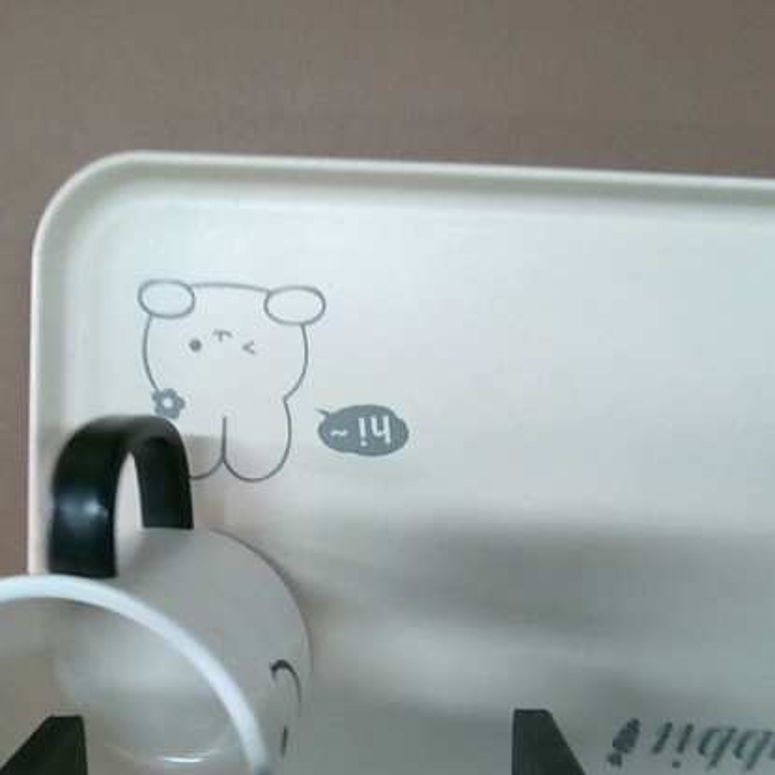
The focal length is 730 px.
Measured left/right from the fingertips, the black handle at x=88, y=467 sits 5.0 centimeters left.
The left-right offset of the white cup at x=105, y=658 with respect to the end effector is 7.1 centimeters left.
The forward offset of the black handle at x=88, y=467 from the gripper's fingertips along the approach axis is 0.7 centimeters.
As shown by the wrist cam, the gripper reaches the black handle at x=88, y=467 in aim by moving up.
The white cup at x=105, y=658 lies at roughly 24.0 centimeters from the camera.
